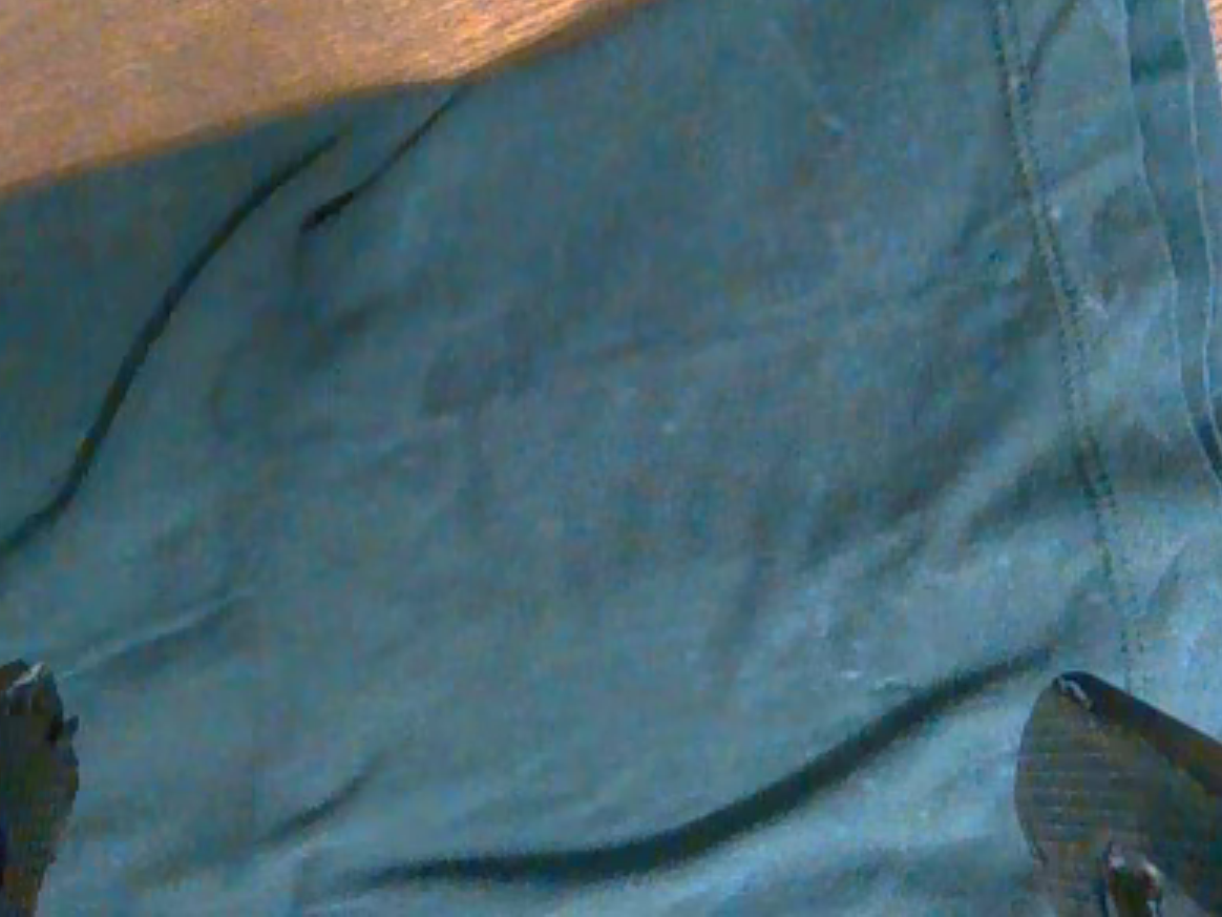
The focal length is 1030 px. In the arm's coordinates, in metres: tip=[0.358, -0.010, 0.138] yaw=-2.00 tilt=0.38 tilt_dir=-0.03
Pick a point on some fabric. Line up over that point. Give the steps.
Fabric: pixel (559, 442)
Going straight down, the gripper lands at: (644, 446)
Offset right in the picture: about -0.021 m
Offset up in the picture: about -0.001 m
Picture right, in the arm's axes = (cos(yaw), sin(yaw)) = (cos(-2.00), sin(-2.00)) = (-0.416, -0.909)
Picture up, in the arm's axes = (-sin(yaw), cos(yaw)) = (0.909, -0.416)
Move = offset right * picture right + offset up * picture up = -0.021 * (-0.416, -0.909) + (-0.001) * (0.909, -0.416) = (0.008, 0.020) m
Target = tip + move = (0.358, -0.010) + (0.008, 0.020) = (0.366, 0.010) m
Distance to move = sqrt(0.008^2 + 0.020^2) = 0.022 m
Lined up before moving (within 0.02 m)? 0.022 >= 0.02, so no
